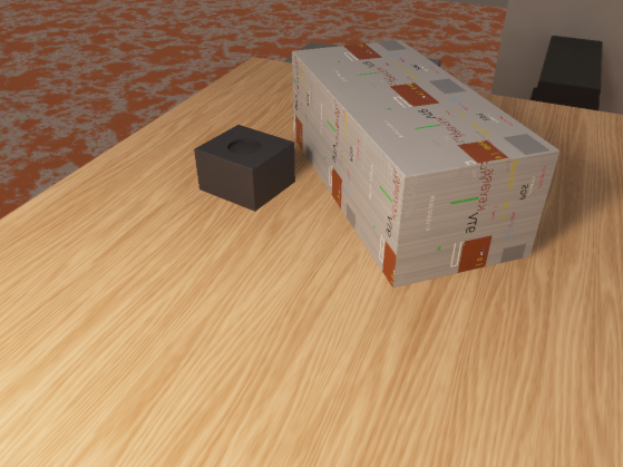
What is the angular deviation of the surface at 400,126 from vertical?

90 degrees

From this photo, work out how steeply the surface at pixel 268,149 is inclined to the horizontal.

0 degrees

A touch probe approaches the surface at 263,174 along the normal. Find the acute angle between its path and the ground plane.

0 degrees

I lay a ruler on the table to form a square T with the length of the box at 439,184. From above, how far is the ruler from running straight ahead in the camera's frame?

72 degrees

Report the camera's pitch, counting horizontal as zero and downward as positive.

36 degrees

